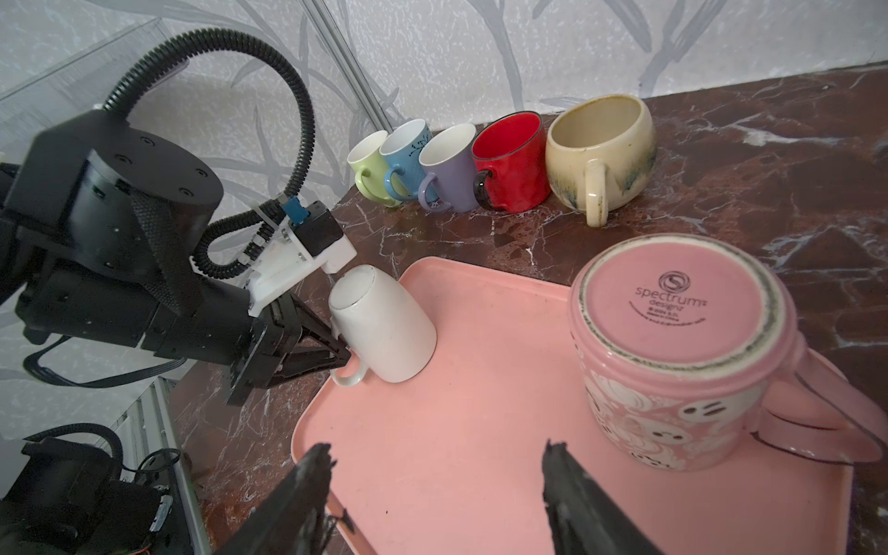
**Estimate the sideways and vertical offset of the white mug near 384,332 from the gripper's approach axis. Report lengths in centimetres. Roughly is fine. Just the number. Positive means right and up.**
(-5, -9)

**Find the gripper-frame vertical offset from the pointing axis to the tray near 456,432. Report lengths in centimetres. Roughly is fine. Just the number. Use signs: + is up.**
-15

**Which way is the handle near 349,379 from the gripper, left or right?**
left

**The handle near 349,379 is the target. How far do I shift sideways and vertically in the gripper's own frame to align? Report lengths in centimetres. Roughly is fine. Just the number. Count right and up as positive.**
(-10, -16)

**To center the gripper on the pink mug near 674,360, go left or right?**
right

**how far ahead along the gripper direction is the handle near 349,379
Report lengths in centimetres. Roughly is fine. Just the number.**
20

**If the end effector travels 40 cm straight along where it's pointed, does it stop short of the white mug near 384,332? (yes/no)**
No.

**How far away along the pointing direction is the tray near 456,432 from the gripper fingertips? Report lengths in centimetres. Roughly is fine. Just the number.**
13

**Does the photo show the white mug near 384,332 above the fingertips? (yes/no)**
Yes.

